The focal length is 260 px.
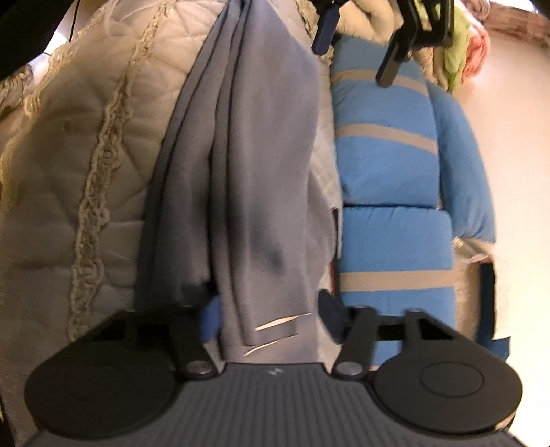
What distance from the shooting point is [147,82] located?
12.3 cm

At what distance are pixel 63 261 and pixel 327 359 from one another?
0.424m

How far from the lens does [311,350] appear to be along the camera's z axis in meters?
0.223

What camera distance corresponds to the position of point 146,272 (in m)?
0.118

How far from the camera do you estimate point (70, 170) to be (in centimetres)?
9.4

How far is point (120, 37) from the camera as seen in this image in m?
0.105

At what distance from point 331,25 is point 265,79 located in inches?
4.10

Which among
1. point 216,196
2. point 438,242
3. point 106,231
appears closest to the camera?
point 106,231

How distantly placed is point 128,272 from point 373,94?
0.755 meters

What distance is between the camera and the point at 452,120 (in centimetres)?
68.1

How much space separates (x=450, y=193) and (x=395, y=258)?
13.15 inches

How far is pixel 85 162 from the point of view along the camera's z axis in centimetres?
10.0

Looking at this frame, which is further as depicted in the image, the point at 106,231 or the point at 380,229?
the point at 380,229

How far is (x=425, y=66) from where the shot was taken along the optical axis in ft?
2.316

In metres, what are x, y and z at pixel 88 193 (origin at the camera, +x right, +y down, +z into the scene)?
(-0.091, -0.019, 0.100)

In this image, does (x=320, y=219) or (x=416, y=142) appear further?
(x=416, y=142)

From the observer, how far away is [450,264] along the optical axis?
0.546 m

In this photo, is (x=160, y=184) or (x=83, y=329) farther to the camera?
(x=160, y=184)

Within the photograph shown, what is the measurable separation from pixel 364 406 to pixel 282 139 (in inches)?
7.32

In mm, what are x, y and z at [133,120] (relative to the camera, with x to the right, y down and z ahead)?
(-79, -63, 118)

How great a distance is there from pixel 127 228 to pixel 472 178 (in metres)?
0.907

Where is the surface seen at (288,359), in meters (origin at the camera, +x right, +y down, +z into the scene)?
(0.012, 0.109, 0.201)

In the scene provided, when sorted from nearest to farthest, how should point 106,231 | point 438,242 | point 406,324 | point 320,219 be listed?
point 406,324, point 106,231, point 320,219, point 438,242
